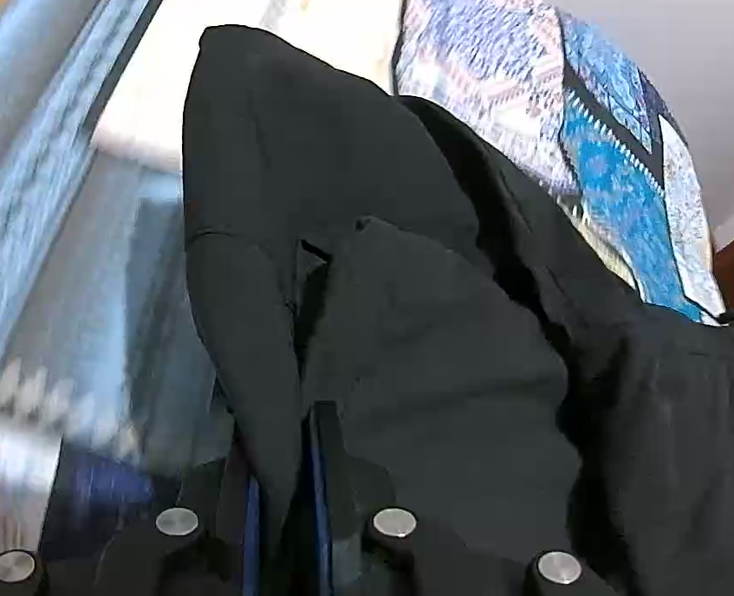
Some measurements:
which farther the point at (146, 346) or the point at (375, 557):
the point at (146, 346)
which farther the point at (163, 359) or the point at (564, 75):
the point at (564, 75)
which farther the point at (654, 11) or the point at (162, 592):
the point at (654, 11)
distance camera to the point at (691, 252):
59 centimetres
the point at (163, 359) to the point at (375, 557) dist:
15 centimetres
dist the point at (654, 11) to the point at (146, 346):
155 centimetres
